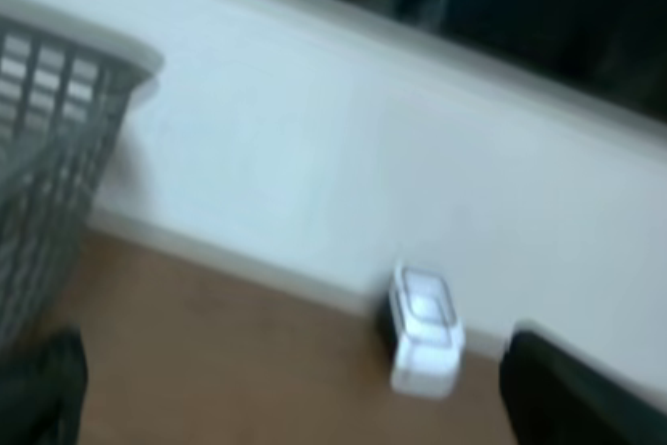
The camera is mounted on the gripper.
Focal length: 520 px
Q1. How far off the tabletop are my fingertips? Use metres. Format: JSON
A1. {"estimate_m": 0.347}

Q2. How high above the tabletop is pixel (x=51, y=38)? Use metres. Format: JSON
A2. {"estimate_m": 0.272}

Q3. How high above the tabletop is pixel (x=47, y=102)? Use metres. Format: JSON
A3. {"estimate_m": 0.206}

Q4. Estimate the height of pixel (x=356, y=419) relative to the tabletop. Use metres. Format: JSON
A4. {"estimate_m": 0.000}

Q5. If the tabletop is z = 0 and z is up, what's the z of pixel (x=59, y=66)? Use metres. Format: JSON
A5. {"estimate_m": 0.247}

